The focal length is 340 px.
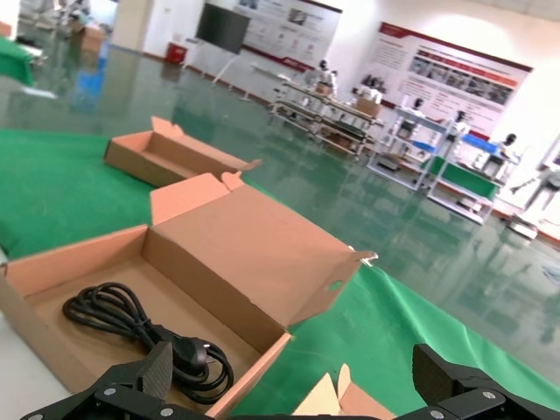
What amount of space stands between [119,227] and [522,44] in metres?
5.412

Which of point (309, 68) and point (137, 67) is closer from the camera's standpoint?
point (137, 67)

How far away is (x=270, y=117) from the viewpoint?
5606 mm

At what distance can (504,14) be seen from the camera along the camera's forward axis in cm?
434.4

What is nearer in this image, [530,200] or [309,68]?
[530,200]

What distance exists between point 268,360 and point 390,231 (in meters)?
2.830

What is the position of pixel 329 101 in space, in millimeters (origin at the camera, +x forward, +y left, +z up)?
(4974, -693, 1591)

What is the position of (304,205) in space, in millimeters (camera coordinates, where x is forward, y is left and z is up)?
(2794, -189, 51)

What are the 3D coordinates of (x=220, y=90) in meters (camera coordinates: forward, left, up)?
(5.915, 1.051, 2.091)

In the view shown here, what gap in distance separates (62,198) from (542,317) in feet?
10.400

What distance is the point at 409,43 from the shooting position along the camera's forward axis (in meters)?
5.013

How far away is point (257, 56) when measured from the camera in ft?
20.153

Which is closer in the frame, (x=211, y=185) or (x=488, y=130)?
(x=211, y=185)

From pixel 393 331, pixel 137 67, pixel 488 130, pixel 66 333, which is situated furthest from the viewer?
pixel 137 67

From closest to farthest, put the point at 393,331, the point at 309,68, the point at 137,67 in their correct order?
1. the point at 393,331
2. the point at 137,67
3. the point at 309,68

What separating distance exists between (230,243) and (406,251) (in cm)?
248.9

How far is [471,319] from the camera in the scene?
7.002 ft

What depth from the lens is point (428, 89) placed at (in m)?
4.906

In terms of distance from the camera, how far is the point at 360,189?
3.795 metres

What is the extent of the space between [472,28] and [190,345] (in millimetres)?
5618

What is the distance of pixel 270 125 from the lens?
509.6cm

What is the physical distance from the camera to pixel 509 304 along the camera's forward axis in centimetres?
253.8

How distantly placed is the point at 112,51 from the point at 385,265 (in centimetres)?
533.1
